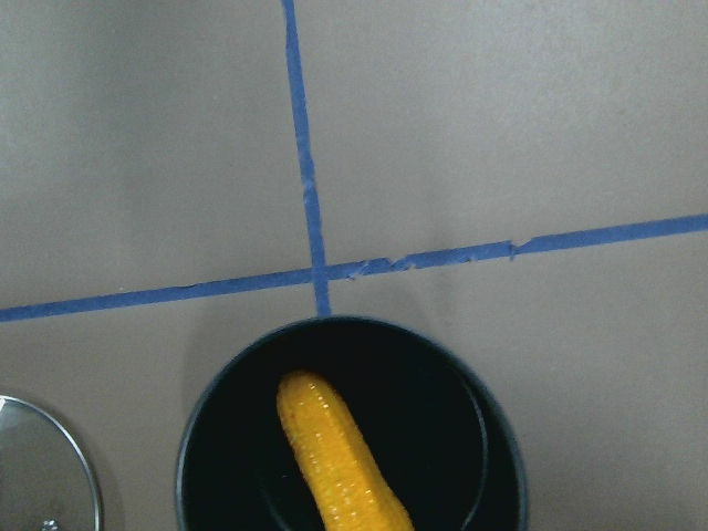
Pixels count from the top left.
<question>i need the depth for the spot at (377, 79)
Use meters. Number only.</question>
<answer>0.351</answer>
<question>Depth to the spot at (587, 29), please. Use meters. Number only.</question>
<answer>0.330</answer>
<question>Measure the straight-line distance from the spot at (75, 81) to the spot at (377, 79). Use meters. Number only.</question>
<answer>0.232</answer>
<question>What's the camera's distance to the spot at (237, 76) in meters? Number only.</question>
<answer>0.368</answer>
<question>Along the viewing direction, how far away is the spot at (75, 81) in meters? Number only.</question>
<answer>0.389</answer>
